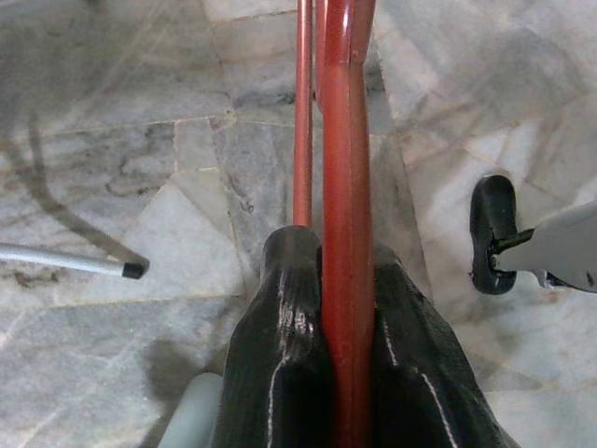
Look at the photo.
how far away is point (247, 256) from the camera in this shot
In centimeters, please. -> 66.2 centimeters
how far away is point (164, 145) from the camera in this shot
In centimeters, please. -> 66.6 centimeters
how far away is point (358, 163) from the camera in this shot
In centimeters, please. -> 6.4 centimeters
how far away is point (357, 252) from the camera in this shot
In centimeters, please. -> 6.2 centimeters
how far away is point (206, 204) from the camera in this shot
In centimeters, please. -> 66.4 centimeters
